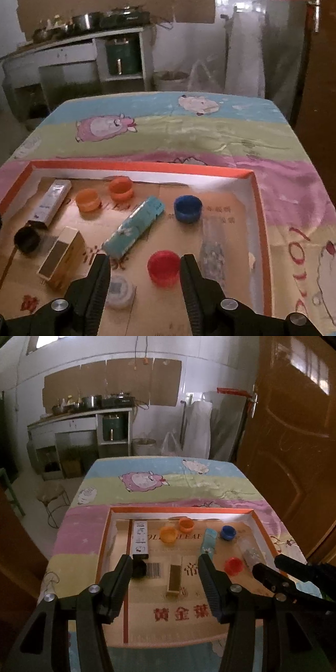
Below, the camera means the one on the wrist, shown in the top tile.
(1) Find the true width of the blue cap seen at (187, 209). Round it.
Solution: 3 cm
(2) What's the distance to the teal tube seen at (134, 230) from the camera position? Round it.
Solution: 23 cm
